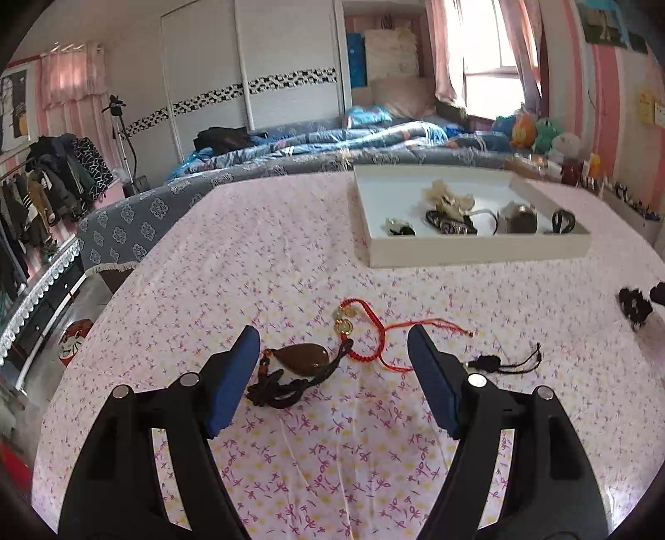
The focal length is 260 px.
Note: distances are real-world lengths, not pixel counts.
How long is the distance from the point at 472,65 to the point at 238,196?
8.109 feet

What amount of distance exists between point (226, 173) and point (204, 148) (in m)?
1.570

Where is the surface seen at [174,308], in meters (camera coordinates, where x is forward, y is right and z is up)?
(0.220, -0.158, -0.043)

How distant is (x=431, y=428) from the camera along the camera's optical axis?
0.123 meters

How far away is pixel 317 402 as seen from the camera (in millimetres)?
146

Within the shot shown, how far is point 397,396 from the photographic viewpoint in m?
0.144

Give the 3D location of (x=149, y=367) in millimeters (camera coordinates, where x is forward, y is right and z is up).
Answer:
(164, -154, -86)

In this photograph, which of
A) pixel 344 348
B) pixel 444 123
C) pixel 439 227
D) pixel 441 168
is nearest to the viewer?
pixel 344 348

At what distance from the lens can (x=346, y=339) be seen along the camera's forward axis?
17.3cm

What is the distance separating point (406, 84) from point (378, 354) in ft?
9.044

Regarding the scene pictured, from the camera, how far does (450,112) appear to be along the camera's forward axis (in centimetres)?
176.3

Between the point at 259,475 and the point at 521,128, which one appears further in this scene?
the point at 521,128

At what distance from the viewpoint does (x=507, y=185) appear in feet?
1.358

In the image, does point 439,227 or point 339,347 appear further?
point 439,227

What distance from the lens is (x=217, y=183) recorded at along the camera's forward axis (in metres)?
0.744

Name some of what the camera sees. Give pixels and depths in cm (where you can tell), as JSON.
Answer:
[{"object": "clothes rack", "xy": [46, 174]}, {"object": "black cord", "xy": [301, 359]}, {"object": "white tray", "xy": [478, 251], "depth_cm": 23.3}]

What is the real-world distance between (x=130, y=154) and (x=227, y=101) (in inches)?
50.78

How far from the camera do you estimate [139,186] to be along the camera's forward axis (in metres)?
2.313
